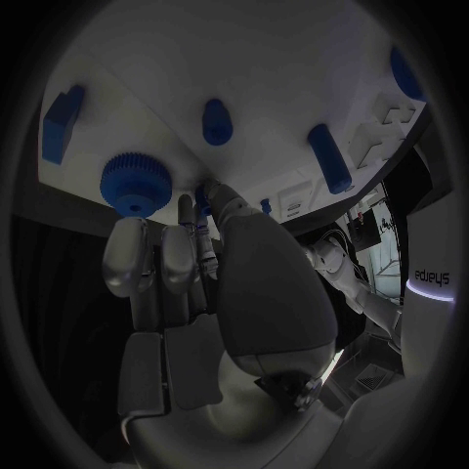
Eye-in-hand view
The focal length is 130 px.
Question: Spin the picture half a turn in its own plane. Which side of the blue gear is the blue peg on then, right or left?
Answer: left

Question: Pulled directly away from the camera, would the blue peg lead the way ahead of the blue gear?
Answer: no

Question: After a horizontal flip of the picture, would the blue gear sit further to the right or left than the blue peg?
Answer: right

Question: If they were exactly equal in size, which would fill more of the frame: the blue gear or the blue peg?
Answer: the blue peg

